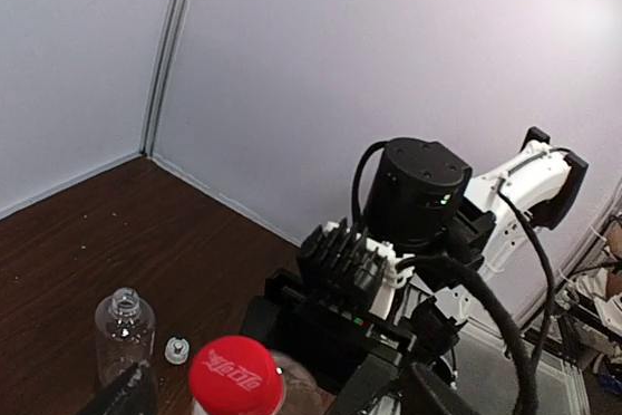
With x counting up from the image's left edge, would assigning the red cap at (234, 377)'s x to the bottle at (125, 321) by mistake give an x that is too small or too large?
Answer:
too large
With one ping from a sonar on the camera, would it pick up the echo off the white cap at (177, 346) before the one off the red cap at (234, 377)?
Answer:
no
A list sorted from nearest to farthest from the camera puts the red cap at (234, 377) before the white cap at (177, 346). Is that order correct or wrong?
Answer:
correct
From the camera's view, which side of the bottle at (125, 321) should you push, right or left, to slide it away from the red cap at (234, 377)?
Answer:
right
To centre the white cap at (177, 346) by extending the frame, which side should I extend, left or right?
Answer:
left
